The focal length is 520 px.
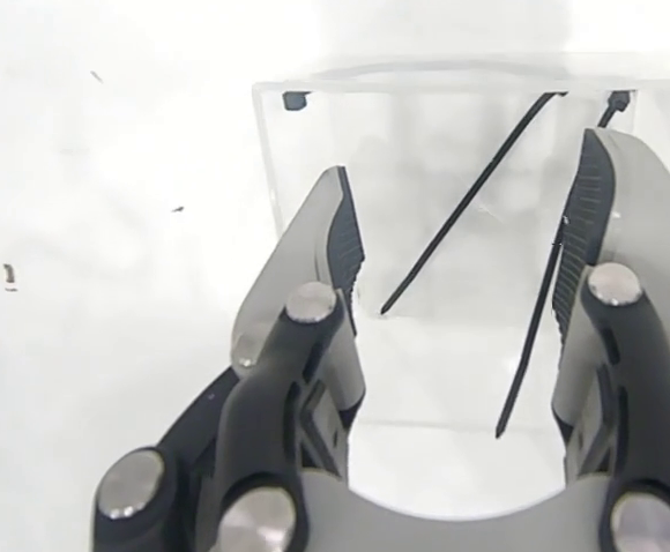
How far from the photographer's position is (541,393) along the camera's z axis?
18.0 centimetres

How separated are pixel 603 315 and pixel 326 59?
104mm

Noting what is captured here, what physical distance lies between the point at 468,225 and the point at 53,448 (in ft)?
0.673

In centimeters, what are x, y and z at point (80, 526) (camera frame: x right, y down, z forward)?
(-10.5, 10.4, 29.2)

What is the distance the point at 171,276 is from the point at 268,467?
0.139m

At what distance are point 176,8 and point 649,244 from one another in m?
0.138

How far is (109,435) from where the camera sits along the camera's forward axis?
254mm

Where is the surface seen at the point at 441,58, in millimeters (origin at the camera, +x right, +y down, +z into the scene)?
(29, -59, 129)

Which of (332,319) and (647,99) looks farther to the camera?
(647,99)

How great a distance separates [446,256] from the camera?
0.162 metres

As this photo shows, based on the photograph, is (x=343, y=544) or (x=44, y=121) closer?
(x=343, y=544)

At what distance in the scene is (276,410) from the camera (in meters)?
0.079

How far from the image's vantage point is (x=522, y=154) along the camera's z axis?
0.447 ft

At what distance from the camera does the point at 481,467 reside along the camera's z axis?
20.6cm

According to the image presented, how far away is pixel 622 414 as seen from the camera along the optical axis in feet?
0.211

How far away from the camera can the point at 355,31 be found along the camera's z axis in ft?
0.438

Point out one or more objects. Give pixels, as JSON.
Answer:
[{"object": "clear box", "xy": [288, 151]}]

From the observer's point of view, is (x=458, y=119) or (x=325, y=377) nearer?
(x=325, y=377)
